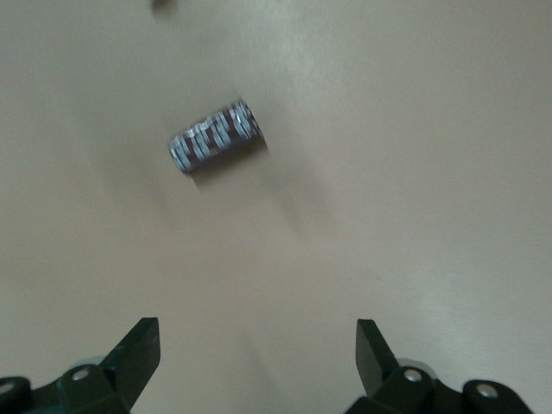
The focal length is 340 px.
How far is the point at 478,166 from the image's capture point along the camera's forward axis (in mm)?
230

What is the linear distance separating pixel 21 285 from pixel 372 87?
33.1cm

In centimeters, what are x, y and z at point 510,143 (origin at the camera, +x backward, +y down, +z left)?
(-22.6, -4.6, -15.8)

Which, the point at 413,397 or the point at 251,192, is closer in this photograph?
the point at 413,397

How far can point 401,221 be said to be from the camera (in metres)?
0.240

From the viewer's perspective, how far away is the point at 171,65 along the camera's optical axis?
254mm

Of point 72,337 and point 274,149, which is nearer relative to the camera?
point 274,149

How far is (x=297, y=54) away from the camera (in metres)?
0.241

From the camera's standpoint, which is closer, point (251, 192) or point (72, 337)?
point (251, 192)

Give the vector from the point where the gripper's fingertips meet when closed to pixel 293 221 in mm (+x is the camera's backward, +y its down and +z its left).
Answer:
(-87, -54, -22)

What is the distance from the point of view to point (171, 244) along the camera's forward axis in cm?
26.6

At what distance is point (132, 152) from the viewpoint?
0.264m

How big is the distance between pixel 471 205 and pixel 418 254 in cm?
5.0

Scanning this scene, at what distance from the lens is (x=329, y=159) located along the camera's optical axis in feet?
0.799

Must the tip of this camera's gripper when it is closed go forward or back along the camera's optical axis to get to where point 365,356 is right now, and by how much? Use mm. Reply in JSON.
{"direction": "back", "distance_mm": 31}

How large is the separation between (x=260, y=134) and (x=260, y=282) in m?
0.112

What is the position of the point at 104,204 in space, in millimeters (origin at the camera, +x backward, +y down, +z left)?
(-271, -5, 142)

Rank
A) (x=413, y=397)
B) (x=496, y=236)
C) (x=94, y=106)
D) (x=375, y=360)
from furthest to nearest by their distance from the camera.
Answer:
(x=94, y=106)
(x=496, y=236)
(x=375, y=360)
(x=413, y=397)

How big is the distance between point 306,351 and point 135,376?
0.158m

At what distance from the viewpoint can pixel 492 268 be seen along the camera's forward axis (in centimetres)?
23.4

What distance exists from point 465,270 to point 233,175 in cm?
18.2

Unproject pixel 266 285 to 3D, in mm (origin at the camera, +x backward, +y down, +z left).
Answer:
(-258, 57, 10)

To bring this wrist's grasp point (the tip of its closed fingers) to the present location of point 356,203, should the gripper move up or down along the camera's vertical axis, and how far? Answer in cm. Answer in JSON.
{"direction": "up", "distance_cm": 6.8}

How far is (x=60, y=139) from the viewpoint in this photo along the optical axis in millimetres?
272

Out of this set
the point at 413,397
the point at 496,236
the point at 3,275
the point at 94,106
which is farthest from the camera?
the point at 3,275

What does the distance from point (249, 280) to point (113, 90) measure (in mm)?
184

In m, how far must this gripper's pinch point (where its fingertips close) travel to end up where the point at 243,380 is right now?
0.128
